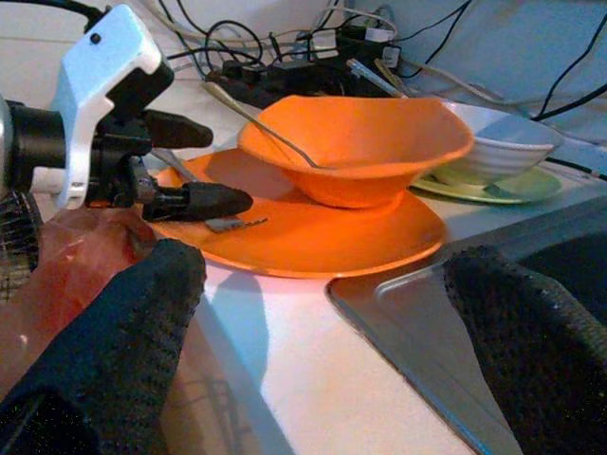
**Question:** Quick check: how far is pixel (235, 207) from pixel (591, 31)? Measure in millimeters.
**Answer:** ~491 mm

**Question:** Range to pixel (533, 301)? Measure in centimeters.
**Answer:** ~7.0 cm

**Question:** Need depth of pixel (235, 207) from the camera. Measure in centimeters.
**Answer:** ~27.4 cm

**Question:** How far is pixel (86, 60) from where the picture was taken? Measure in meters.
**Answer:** ~0.186 m

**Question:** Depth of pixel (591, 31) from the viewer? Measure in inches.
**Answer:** ~18.1 in

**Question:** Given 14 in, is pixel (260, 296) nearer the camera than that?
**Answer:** Yes

